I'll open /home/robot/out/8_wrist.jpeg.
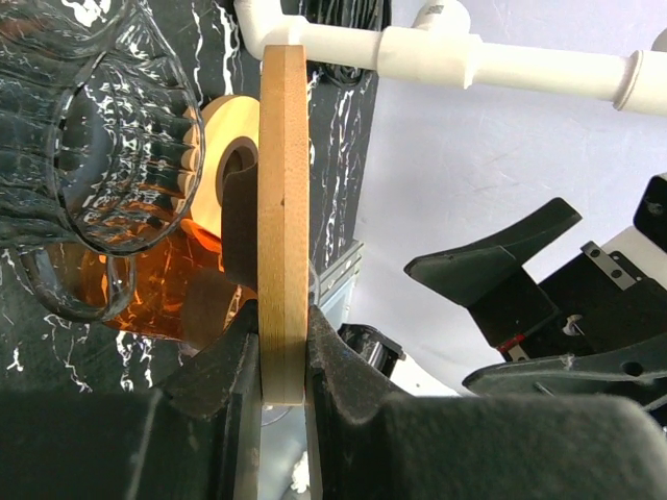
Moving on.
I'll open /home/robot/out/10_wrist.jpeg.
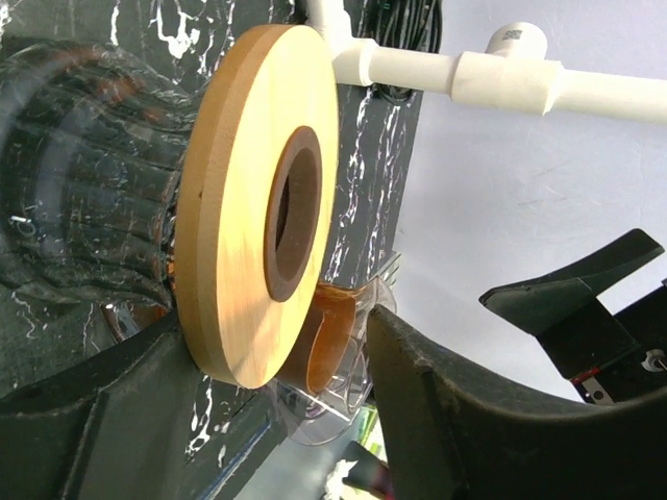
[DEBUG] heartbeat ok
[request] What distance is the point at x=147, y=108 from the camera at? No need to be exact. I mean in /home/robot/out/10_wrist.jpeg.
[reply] 14 centimeters
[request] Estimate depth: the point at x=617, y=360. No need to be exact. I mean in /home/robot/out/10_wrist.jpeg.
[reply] 32 centimeters
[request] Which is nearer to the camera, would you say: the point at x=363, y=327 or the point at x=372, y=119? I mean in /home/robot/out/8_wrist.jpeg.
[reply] the point at x=363, y=327
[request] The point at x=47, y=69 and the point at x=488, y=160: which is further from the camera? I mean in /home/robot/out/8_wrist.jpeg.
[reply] the point at x=488, y=160
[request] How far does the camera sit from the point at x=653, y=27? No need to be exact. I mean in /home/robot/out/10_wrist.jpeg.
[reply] 60 centimeters
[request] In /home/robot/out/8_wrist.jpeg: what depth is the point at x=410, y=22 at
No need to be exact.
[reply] 68 centimeters
